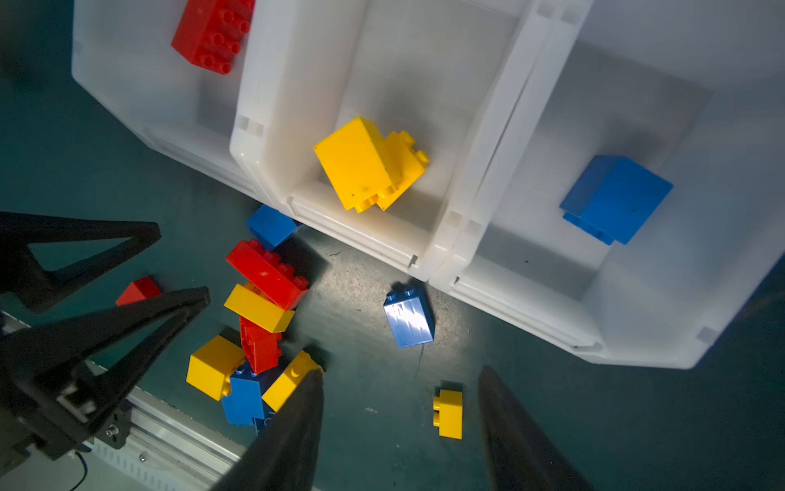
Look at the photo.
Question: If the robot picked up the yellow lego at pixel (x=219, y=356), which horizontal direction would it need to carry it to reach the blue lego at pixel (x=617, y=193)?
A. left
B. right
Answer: B

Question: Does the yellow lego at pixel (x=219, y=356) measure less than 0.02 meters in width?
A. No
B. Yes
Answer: A

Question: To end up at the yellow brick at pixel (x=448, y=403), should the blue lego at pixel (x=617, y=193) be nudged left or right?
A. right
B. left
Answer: B

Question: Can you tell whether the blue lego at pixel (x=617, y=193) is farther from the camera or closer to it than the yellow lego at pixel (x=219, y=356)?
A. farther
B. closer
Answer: B

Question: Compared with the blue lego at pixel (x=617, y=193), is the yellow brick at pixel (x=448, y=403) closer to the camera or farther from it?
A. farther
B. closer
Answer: A

